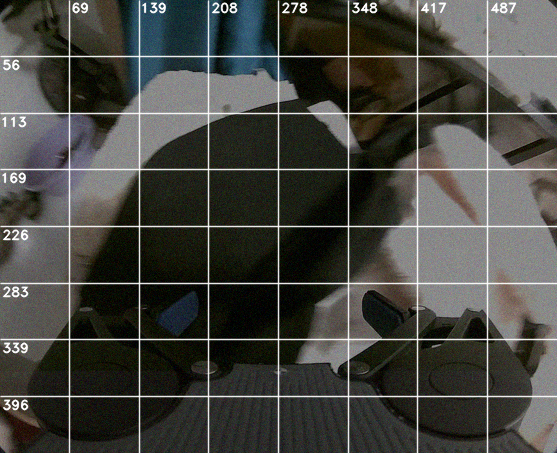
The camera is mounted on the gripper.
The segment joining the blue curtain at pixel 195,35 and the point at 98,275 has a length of 332 millimeters.
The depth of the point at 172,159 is 210 millimeters.
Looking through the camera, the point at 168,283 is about 197 millimeters away.
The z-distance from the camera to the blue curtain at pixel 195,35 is 272 millimeters.
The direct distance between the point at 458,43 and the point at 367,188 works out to 413 millimeters.
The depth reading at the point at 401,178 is 293 millimeters.
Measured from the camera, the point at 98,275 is 196 millimeters away.
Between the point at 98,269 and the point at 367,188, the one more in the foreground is the point at 98,269.
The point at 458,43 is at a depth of 304 millimeters.
